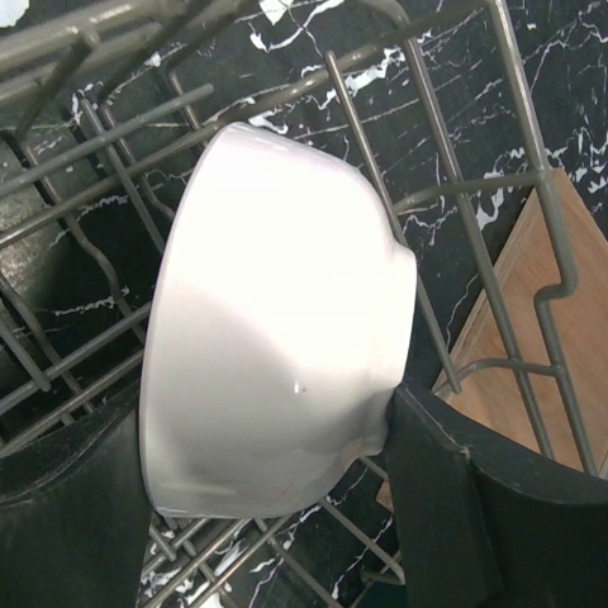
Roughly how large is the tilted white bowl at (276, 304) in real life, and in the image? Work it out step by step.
Physical size ≈ 8.7 cm
Edge pixels: (244, 516), (314, 148)
Apparent size = √((314 − 244)² + (516 − 148)²) = 375 px
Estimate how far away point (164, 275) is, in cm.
10.3
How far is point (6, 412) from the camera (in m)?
0.182
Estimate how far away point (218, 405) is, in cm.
10.7
